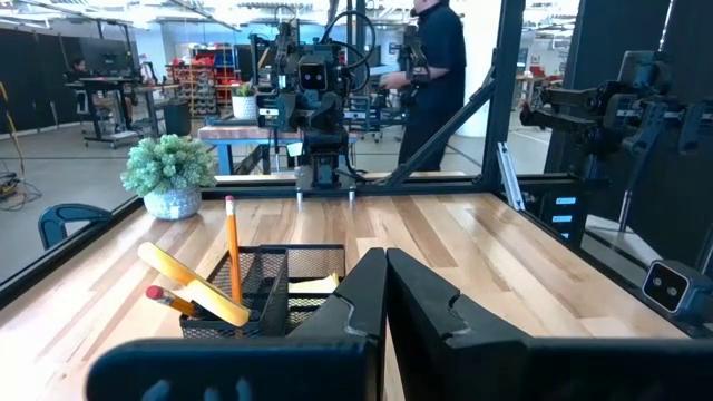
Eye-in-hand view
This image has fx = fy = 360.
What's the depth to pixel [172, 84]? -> 448.3 centimeters
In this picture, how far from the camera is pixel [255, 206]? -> 71.8 centimeters
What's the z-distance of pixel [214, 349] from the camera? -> 3.4 centimeters
